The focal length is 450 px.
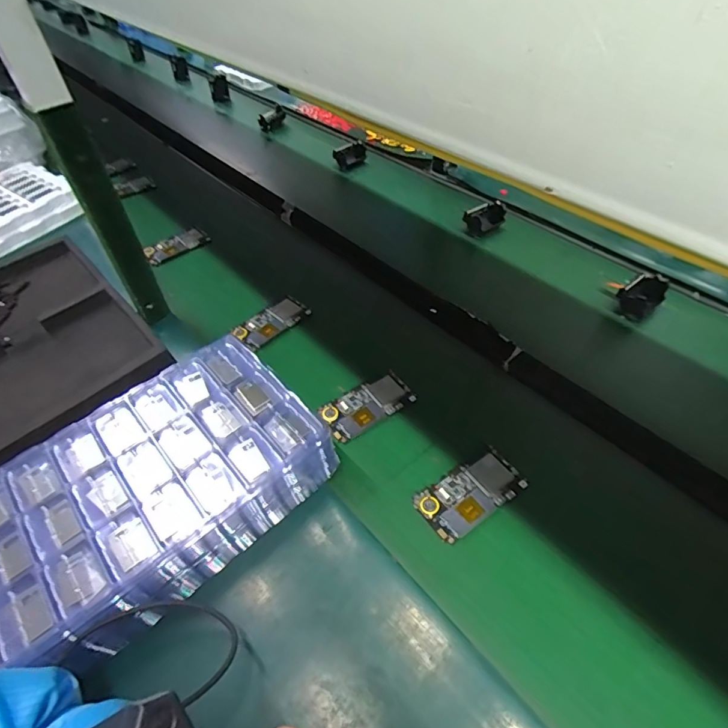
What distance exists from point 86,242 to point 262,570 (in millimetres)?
845

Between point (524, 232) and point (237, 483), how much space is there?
0.701m

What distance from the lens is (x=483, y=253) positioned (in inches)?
34.59

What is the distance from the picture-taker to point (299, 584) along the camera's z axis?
45.5cm

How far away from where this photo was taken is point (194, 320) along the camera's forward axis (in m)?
0.743

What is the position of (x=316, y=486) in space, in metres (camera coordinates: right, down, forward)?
(-0.054, 0.140, 0.510)

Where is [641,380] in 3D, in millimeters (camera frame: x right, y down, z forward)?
(430, 26, 704)

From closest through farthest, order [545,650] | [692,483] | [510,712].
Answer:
1. [510,712]
2. [545,650]
3. [692,483]

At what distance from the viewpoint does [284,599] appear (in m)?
0.447

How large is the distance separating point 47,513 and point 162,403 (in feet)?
0.511

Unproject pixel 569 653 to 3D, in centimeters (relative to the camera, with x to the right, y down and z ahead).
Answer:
(18.9, 26.7, 40.7)

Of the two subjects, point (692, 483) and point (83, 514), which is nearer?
point (83, 514)

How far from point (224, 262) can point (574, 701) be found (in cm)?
82.2

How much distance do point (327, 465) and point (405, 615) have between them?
17.1 centimetres

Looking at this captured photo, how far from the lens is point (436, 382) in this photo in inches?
24.68

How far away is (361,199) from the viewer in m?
1.047

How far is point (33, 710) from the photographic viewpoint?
0.285 metres

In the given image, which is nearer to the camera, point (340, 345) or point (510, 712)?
point (510, 712)

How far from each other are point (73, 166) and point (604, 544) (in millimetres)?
805

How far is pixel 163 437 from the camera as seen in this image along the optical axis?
49.3cm

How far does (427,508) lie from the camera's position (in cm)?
49.9

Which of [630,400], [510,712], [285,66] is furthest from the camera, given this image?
[630,400]

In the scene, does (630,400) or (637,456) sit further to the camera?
(630,400)
